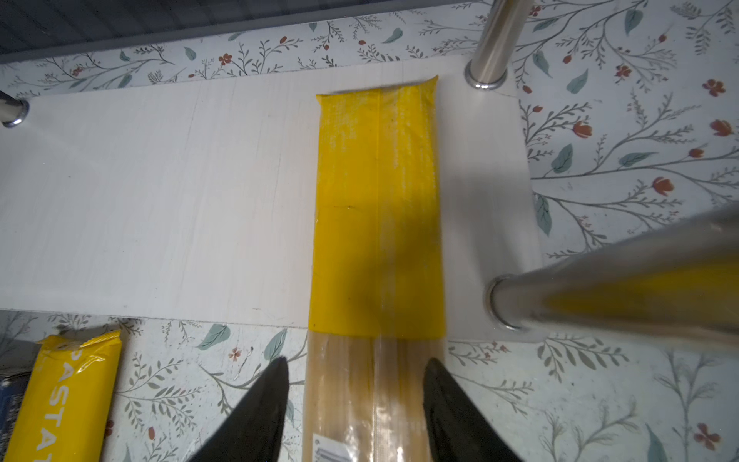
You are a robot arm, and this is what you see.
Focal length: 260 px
Measured at the fingertips, my distance to the yellow Pastatime bag at (60, 426) is 285 mm.
